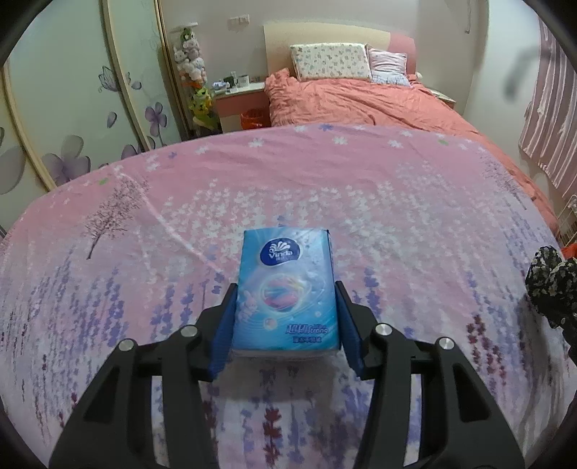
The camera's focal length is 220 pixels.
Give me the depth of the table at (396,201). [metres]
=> approximately 0.184 metres
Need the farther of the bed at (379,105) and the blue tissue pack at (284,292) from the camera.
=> the bed
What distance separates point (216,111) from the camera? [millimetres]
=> approximately 1625 millimetres
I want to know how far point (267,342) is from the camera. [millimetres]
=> approximately 87 millimetres
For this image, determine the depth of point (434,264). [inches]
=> approximately 5.5 inches
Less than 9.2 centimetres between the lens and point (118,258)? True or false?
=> false
